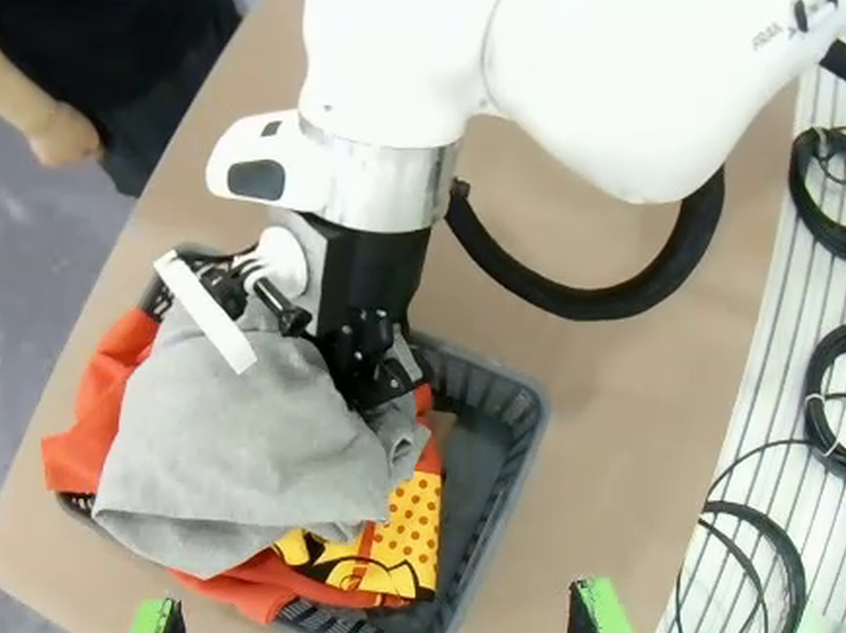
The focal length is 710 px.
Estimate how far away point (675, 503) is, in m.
0.550
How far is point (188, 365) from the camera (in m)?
0.371
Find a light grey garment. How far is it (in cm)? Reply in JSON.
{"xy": [225, 462], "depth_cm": 36.2}
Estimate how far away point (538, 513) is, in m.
0.564
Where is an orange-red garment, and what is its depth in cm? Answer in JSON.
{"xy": [264, 585], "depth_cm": 44.7}
